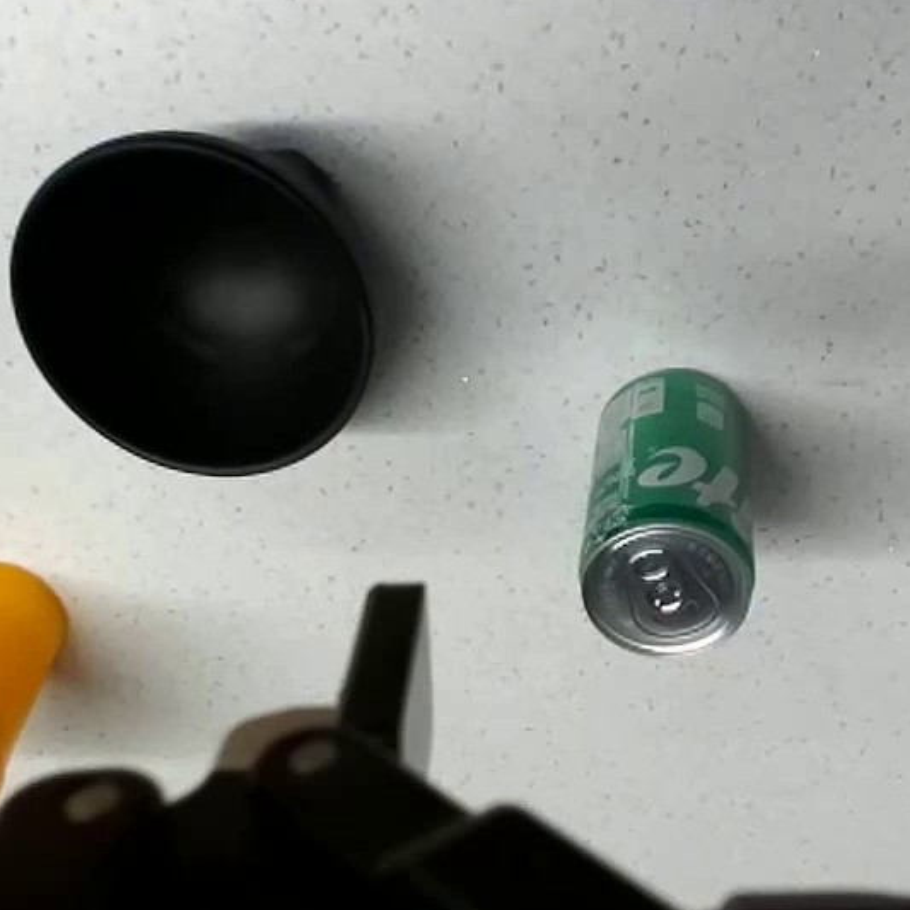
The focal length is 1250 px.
How far should the jaws open to grab the can?
[1] 2.7 centimeters
[2] 0.7 centimeters
[3] 5.2 centimeters
[4] 1.4 centimeters
3
Estimate the camera's range to the can.
[1] 38.7 centimeters
[2] 98.3 centimeters
[3] 61.6 centimeters
1
